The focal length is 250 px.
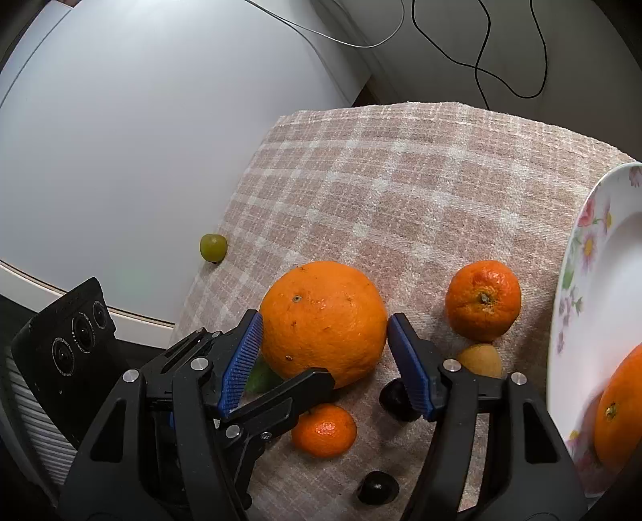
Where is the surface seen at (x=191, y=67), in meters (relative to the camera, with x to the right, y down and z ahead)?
(-0.170, -0.241, 0.219)

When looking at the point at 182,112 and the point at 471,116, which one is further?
the point at 182,112

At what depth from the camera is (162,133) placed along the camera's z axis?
0.231 m

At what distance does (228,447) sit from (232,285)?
0.183m

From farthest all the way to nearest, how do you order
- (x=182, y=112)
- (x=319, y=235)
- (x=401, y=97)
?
(x=401, y=97) > (x=182, y=112) > (x=319, y=235)

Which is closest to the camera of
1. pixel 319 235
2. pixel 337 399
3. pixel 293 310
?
pixel 293 310

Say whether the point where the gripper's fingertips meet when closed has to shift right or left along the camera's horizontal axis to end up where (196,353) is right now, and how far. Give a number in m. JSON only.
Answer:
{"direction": "left", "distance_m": 0.085}

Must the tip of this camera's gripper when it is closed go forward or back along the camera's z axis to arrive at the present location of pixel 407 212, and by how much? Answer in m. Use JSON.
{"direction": "forward", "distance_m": 0.027}

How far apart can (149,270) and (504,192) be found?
38.2 cm

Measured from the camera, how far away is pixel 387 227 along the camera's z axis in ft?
0.536

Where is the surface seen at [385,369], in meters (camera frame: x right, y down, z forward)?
(0.037, 0.069, 0.132)

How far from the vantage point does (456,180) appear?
0.143 meters

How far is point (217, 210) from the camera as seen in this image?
1.056 feet

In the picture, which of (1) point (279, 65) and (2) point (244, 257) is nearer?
(2) point (244, 257)

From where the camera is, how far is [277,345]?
11.3 cm

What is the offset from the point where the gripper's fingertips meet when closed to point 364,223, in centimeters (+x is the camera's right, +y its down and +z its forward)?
(2.9, -5.8, 4.6)

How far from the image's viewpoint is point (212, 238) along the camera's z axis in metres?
0.256

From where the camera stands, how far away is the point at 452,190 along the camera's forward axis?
143mm

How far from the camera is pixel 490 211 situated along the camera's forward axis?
4.89 inches

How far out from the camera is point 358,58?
1.322 ft

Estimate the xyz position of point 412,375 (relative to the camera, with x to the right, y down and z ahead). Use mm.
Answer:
(33, 45, 79)

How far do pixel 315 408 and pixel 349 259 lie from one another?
0.335 ft

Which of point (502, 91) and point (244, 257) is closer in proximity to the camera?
point (244, 257)

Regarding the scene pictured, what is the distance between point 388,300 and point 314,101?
37.9cm

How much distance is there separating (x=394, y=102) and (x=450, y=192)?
487mm

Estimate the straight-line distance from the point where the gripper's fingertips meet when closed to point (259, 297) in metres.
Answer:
0.096

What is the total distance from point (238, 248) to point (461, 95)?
48.2 centimetres
